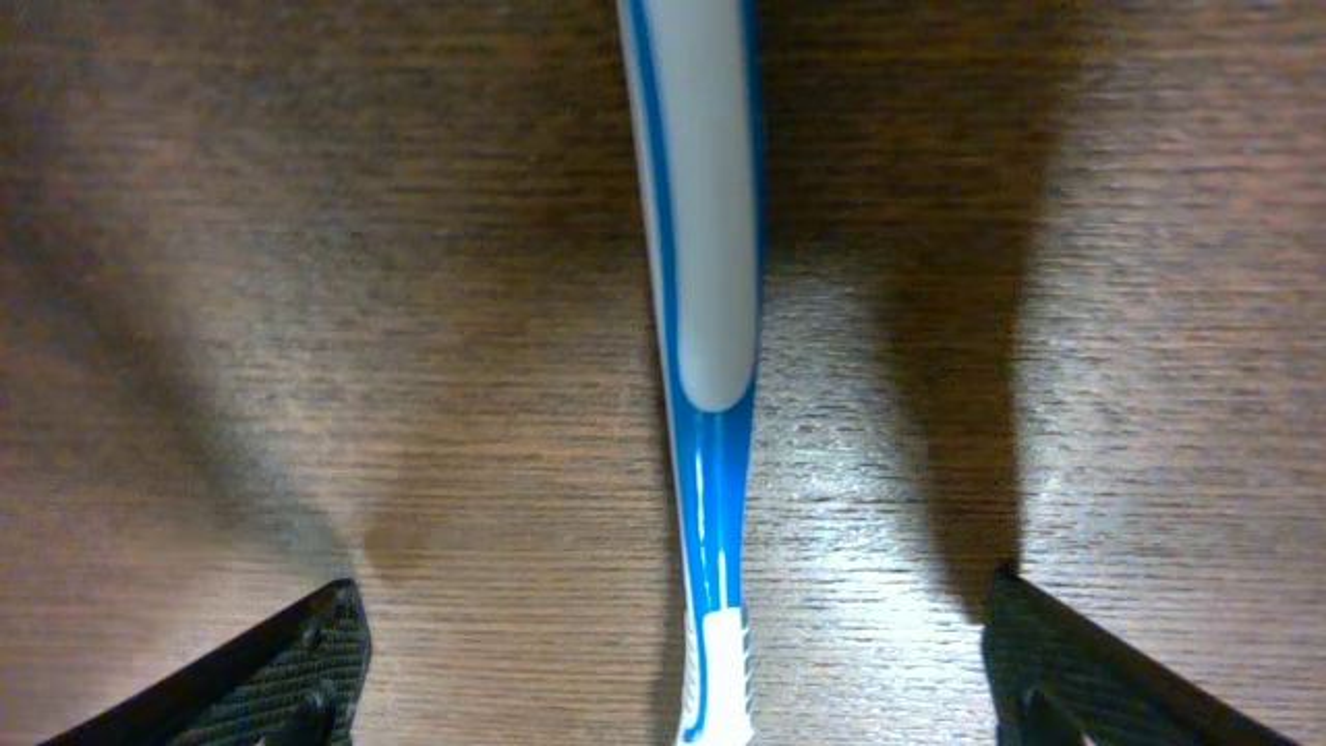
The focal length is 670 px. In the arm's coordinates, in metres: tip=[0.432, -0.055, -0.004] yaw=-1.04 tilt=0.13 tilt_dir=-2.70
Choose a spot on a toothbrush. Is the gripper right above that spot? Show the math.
Toothbrush: at (688, 38)
Spot straight below the gripper: (656, 588)
Offset right in the picture ~ 0.003 m
Offset up in the picture ~ 0.074 m
Picture right, in the arm's axes = (cos(yaw), sin(yaw)) = (cos(-1.04), sin(-1.04)) = (0.506, -0.862)
Picture up, in the arm's axes = (-sin(yaw), cos(yaw)) = (0.862, 0.506)
Move = offset right * picture right + offset up * picture up = 0.003 * (0.506, -0.862) + 0.074 * (0.862, 0.506) = (0.065, 0.035) m
Goal = tip + move = (0.432, -0.055) + (0.065, 0.035) = (0.497, -0.020) m
Distance to move = sqrt(0.065**2 + 0.035**2) = 0.074 m
Lined up (within 0.02 m)? 0.074 >= 0.02, so no
